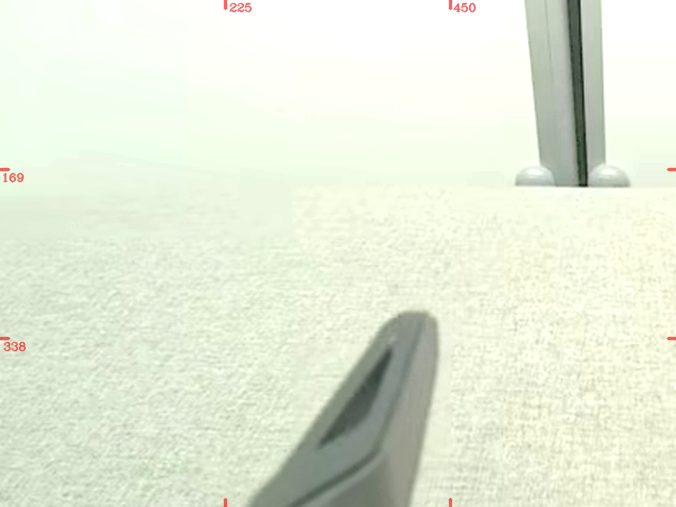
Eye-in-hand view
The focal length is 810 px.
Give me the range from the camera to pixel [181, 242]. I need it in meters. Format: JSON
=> {"estimate_m": 0.477}
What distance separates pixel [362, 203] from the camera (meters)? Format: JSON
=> {"estimate_m": 0.491}
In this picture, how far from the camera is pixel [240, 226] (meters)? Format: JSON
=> {"estimate_m": 0.485}
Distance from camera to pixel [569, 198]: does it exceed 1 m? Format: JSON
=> {"estimate": false}
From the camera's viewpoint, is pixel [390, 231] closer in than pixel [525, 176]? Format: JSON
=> {"estimate": true}
